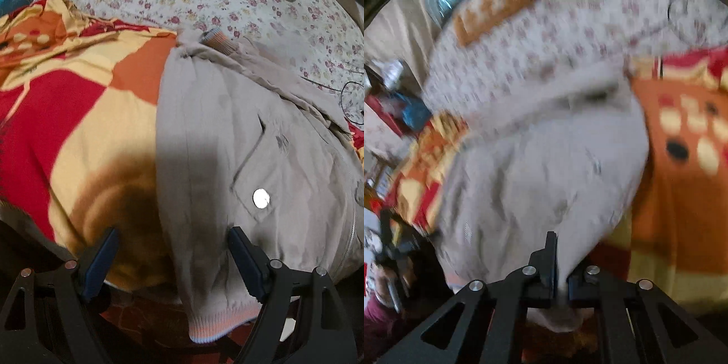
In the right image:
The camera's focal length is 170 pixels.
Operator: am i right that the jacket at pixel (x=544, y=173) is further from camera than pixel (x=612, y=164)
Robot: Yes
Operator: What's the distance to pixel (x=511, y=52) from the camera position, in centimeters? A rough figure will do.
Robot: 46 cm
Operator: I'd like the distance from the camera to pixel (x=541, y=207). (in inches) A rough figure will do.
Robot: 7 in
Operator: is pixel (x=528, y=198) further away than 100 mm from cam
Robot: Yes
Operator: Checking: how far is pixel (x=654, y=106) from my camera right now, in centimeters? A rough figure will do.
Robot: 20 cm
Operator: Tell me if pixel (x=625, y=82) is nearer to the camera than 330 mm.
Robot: Yes
